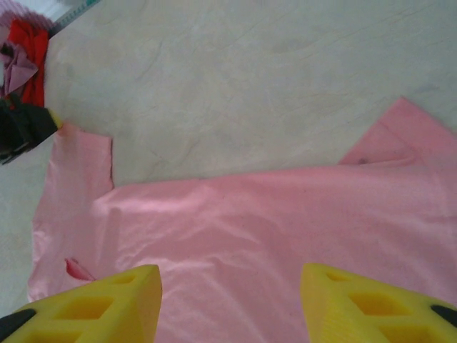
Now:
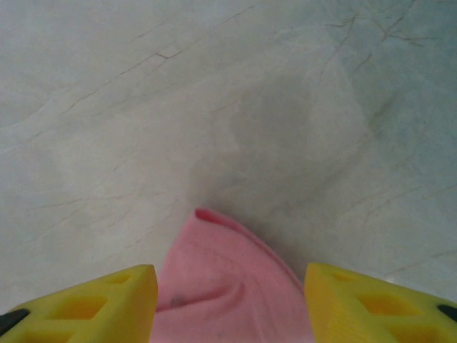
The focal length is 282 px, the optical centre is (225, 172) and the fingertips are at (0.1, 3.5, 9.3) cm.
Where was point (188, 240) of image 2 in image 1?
[383, 124]
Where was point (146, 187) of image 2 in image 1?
[365, 89]
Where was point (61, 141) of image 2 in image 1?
[319, 60]
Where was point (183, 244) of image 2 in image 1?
[379, 126]
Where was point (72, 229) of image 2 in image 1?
[307, 112]
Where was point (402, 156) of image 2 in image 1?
out of view
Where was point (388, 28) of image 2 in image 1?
out of view
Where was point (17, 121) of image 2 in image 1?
[299, 49]
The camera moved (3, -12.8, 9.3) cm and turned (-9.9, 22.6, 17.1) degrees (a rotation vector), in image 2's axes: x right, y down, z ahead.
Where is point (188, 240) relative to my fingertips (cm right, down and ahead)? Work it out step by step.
Same point in image 1: (383, 124)
Lens distortion: small
Corrected for the turn = (383, 124) rotated by (9.9, -22.6, -17.1) degrees = (238, 54)
Parallax in y = 54 - 240 = -186 px
Pixels from centre = 54 - 172 = -118 px
Depth = (focal length * move down - pixels from centre * move ahead) / parallax = (282 * (-12.8) - (-118) * 9.3) / (-186) = (-3609.6 - (-1097.4)) / (-186) = -2512.2 / (-186) = 13.5 cm
Right of the camera = (x - centre x) * depth / focal length = (188 - 225) * 13.5 / 282 = -1.8 cm
Down from the camera = (y - centre y) * depth / focal length = (240 - 172) * 13.5 / 282 = 3.3 cm
From the fingertips = (right, down, depth) - fingertips = (-1.8, 3.3, 13.5) - (0.1, 3.5, 9.3) = (-1.9, -0.2, 4.2) cm
Between the fingers? no
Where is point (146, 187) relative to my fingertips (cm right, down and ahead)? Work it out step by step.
Same point in image 1: (365, 89)
Lens distortion: small
Corrected for the turn = (365, 89) rotated by (9.9, -22.6, -17.1) degrees = (214, 22)
Parallax in y = 22 - 187 = -165 px
Pixels from centre = 22 - 172 = -150 px
Depth = (focal length * move down - pixels from centre * move ahead) / parallax = (282 * (-12.8) - (-150) * 9.3) / (-165) = (-3609.6 - (-1395)) / (-165) = -2214.6 / (-165) = 13.4 cm
Right of the camera = (x - centre x) * depth / focal length = (146 - 225) * 13.4 / 282 = -3.8 cm
Down from the camera = (y - centre y) * depth / focal length = (187 - 172) * 13.4 / 282 = 0.7 cm
From the fingertips = (right, down, depth) - fingertips = (-3.8, 0.7, 13.4) - (0.1, 3.5, 9.3) = (-3.9, -2.8, 4.1) cm
Between the fingers? no
